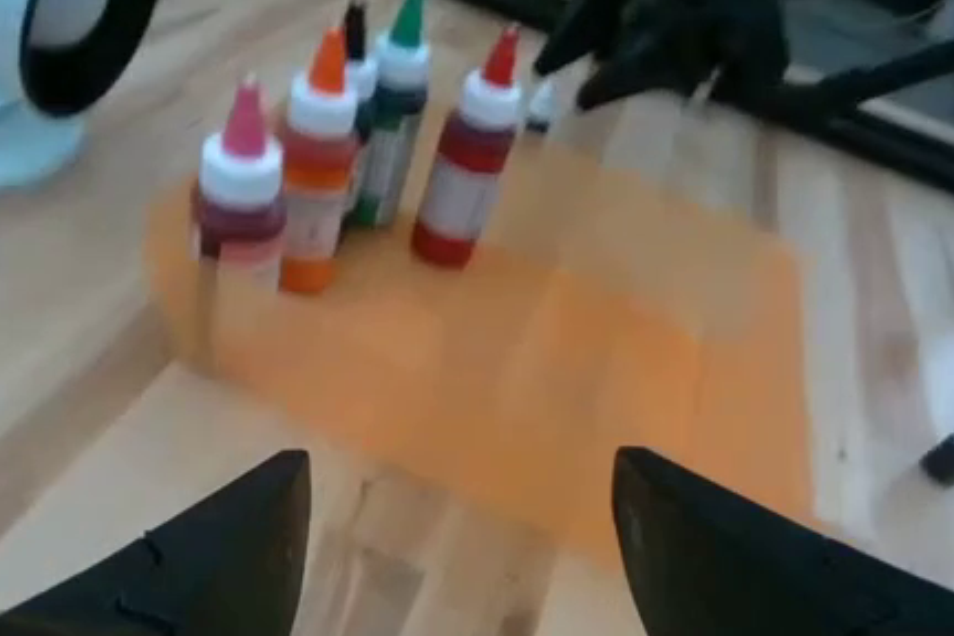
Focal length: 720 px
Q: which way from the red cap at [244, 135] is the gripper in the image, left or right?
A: right
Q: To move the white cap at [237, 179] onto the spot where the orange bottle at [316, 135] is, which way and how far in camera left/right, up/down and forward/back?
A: right: 0.021 m, up: 0.030 m, forward: 0.048 m
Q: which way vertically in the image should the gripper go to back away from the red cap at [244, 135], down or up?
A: down
